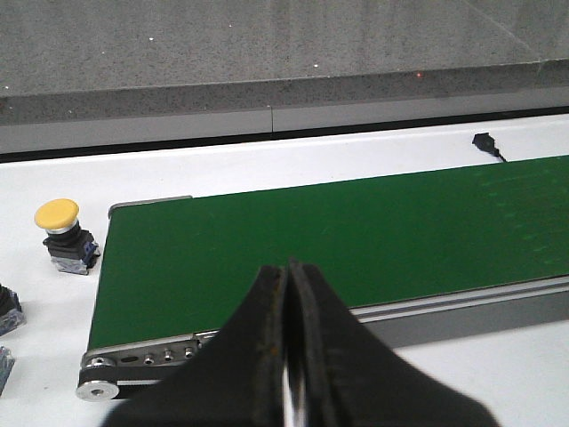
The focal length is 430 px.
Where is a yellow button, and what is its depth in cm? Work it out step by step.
Pixel: (58, 213)
Edge pixels: (36, 213), (77, 213)
Apparent size = 77 - 36 = 41 px
Physical size ≈ 3.8 cm
Distance from the camera = focal length * physical size / apparent size = 430 * 3.8 / 41 = 39.9 cm
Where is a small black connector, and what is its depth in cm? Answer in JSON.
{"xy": [484, 142], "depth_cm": 60.1}
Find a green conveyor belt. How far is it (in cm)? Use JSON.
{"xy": [396, 237], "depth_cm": 39.4}
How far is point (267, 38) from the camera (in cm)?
65.6
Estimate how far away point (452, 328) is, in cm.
38.4
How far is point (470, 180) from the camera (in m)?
0.452
